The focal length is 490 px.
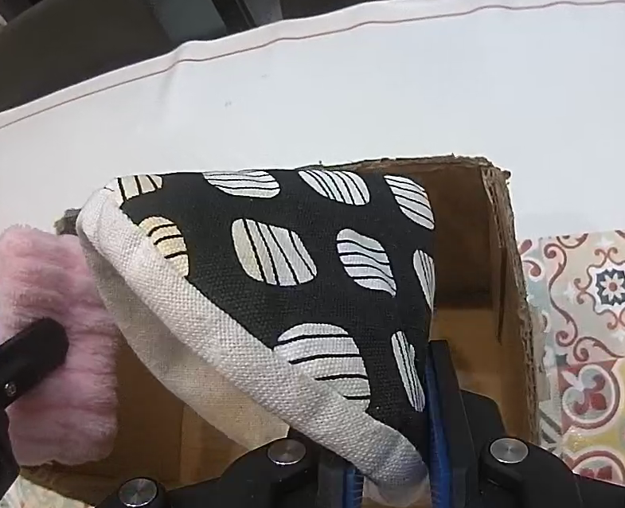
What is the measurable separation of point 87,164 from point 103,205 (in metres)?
0.499

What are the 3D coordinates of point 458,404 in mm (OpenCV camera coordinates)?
(29, 31, 93)

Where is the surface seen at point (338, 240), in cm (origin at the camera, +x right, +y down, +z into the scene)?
(0.6, -0.3, 11.1)

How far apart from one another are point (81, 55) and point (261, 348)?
0.696 metres

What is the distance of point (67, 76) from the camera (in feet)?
2.117

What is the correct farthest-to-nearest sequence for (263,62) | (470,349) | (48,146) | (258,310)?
(48,146) > (263,62) > (470,349) > (258,310)

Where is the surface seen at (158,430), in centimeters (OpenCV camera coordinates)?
(-10.7, 11.8, 30.7)

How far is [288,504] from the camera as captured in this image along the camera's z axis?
75mm

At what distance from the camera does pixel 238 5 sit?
152.0 centimetres

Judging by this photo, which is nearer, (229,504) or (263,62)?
(229,504)

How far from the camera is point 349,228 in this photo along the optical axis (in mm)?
116

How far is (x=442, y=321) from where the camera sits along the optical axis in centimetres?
30.4

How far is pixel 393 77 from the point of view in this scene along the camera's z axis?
1.405ft

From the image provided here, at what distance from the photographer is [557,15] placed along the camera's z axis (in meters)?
0.400

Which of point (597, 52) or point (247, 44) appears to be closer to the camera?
point (597, 52)

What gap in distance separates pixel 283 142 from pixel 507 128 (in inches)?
7.74

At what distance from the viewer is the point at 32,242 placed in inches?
6.49

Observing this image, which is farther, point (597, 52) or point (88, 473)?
point (597, 52)

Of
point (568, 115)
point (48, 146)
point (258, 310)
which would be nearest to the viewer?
point (258, 310)

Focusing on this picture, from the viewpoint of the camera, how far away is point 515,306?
6.56 inches

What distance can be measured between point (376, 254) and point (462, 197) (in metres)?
0.109

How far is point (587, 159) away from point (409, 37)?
0.219 meters

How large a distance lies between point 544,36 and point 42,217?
0.576 metres
